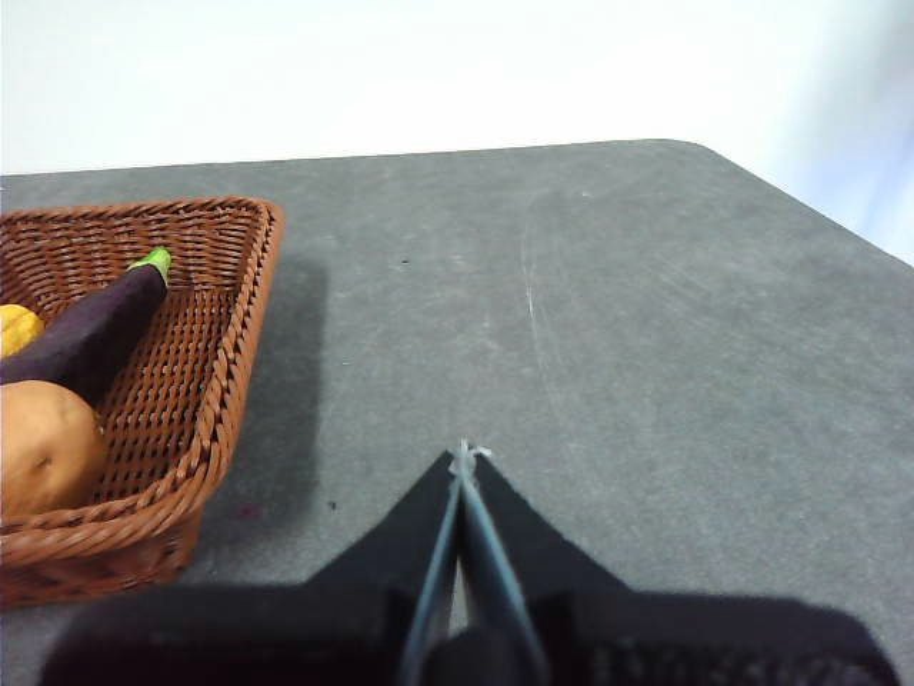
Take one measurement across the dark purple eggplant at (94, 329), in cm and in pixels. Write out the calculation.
True size ≈ 4.1 cm
Edge pixels: (73, 303), (122, 364)
Size in the image = √((122 − 73)² + (364 − 303)²) = 78 px
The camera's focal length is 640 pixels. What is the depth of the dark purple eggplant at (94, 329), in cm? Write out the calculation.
Distance = focal length × true size / size in the image = 640 × 4.1 / 78 = 33.6 cm
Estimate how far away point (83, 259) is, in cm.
41.7
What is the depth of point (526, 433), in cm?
33.3
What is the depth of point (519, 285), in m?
0.472
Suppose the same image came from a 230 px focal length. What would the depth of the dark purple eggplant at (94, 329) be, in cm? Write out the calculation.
Distance = focal length × true size / size in the image = 230 × 4.1 / 78 = 12.1 cm
